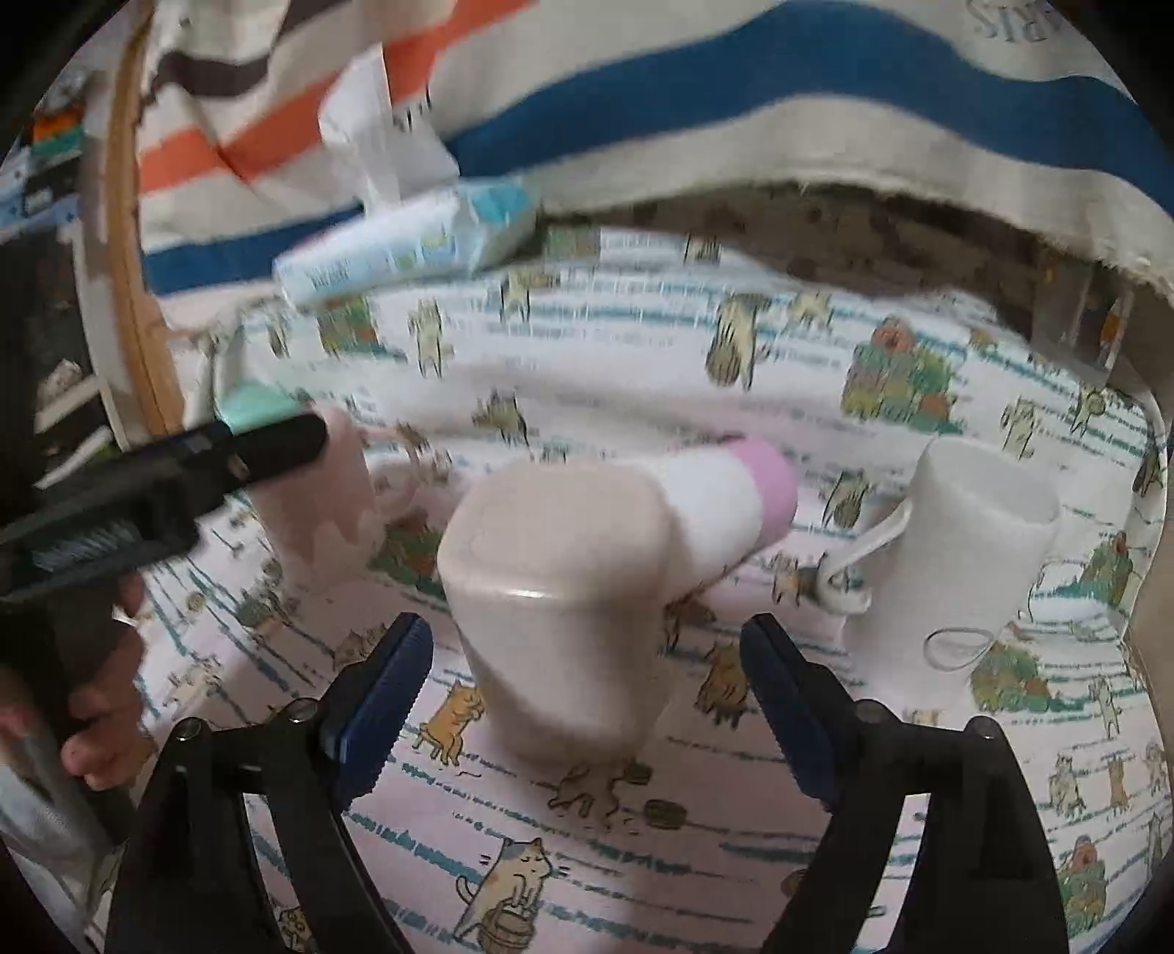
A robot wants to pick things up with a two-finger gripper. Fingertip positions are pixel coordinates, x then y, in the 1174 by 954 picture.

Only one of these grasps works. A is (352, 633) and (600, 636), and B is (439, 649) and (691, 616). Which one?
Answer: B

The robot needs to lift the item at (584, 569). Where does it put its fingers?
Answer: [[437, 587], [697, 588]]

